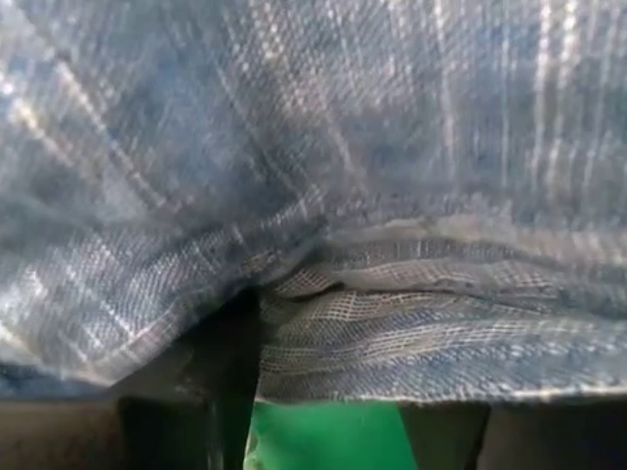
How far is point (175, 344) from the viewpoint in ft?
0.230

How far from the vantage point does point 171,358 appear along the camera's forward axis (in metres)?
0.064

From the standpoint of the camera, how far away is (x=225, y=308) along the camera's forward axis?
85 millimetres

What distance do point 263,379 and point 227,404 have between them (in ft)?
0.077

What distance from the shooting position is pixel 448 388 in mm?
69

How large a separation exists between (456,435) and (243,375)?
38 millimetres

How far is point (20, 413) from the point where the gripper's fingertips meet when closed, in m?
0.082

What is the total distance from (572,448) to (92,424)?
51mm

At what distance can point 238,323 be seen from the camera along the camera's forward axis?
3.10 inches

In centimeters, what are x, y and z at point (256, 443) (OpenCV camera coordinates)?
(-1.8, 6.6, 13.1)

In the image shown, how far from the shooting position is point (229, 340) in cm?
7.2

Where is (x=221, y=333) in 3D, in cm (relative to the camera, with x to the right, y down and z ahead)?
(-1.6, 1.7, 7.4)

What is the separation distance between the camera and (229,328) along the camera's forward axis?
76mm

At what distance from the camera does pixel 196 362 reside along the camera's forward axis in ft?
0.208

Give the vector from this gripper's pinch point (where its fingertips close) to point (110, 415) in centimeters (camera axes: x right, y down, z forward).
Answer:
(-1.9, -0.5, -7.7)

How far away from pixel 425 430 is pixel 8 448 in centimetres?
7.4

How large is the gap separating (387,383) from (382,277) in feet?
0.062

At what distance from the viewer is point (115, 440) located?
0.109 ft

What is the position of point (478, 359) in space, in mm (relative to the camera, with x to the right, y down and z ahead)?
(26, 20, 68)
